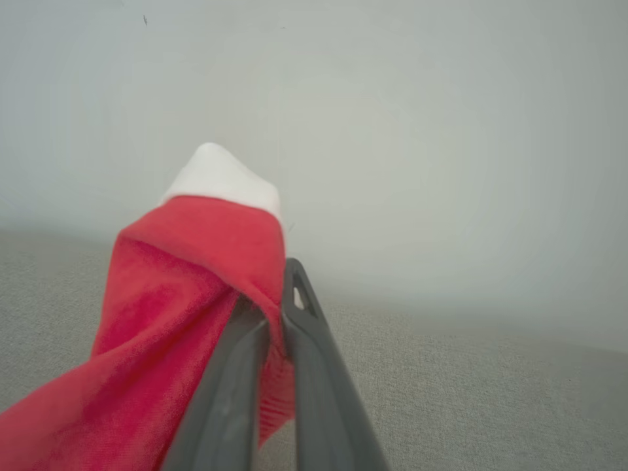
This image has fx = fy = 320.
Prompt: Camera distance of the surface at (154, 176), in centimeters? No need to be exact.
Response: 46 centimeters

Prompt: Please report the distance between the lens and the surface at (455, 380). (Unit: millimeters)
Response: 250 millimeters

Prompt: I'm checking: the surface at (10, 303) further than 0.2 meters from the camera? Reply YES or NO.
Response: YES

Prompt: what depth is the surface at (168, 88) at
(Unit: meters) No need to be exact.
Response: 0.40 meters

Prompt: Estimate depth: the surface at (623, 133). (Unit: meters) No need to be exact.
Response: 0.33 meters

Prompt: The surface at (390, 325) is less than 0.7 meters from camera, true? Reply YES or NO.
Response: YES

